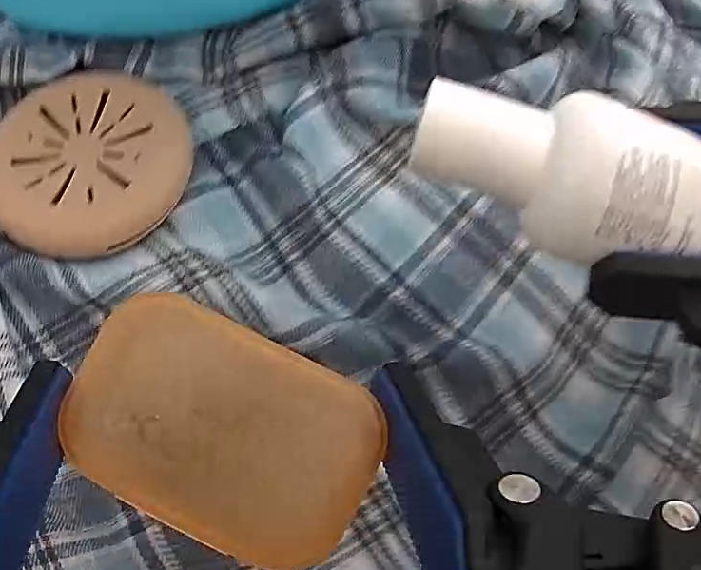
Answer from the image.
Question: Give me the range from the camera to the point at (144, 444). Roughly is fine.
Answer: Depth: 101 millimeters.

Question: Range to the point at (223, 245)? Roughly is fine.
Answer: I'd say 202 millimeters.

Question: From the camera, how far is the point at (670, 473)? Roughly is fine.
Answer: That's 197 millimeters.

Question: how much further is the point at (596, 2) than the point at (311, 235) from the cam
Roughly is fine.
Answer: About 42 millimeters.

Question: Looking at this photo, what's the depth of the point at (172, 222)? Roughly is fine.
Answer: Close to 201 millimeters.

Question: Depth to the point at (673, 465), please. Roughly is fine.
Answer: About 198 millimeters from the camera.

